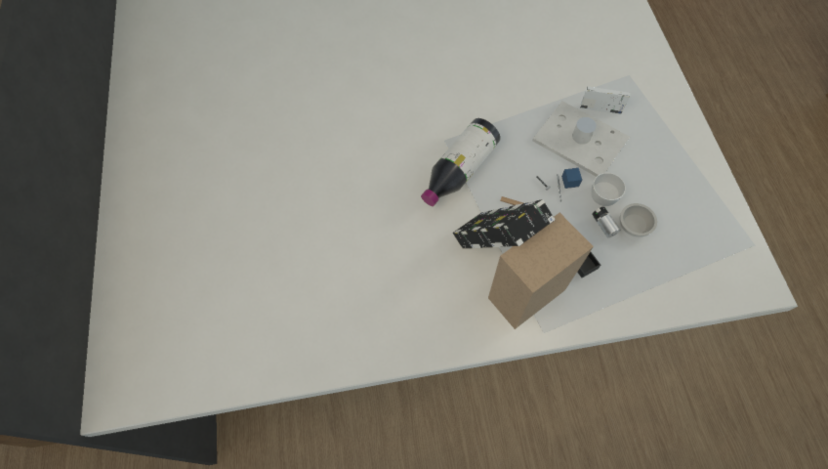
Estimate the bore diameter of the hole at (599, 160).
16 mm
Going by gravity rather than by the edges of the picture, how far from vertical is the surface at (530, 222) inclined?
62°
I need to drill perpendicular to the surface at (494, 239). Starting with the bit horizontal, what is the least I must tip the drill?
0°
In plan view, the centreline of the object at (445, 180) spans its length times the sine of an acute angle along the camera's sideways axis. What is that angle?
40°
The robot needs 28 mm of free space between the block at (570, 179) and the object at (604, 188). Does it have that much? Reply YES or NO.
NO
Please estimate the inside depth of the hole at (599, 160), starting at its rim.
5 mm
